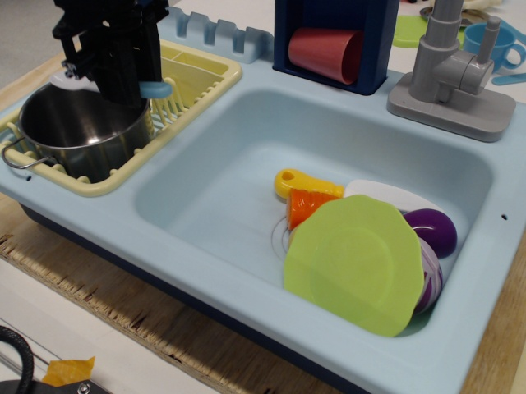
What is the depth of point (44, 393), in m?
0.251
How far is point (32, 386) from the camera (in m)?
0.254
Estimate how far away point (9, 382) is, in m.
0.256
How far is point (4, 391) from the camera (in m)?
0.252
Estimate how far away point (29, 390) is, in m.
0.252
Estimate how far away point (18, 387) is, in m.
0.254
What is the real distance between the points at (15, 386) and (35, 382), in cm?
1.0
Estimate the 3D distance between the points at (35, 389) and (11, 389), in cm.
1.2
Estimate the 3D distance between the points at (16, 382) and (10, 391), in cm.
0.5
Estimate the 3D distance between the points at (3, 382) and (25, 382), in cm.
1.1
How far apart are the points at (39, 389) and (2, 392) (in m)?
0.019
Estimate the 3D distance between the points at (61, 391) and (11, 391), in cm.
2.6
